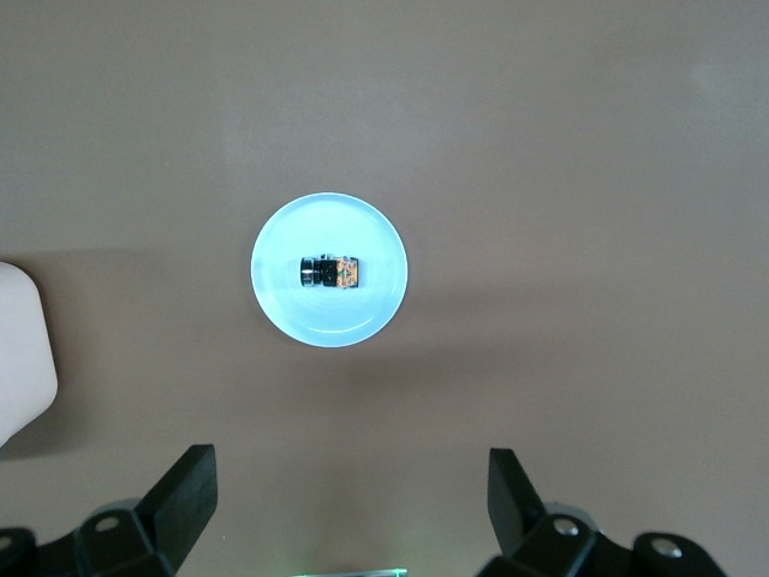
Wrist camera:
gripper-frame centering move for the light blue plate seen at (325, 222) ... left 6.0 cm and up 9.4 cm
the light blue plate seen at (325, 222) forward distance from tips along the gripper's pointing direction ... 40.5 cm
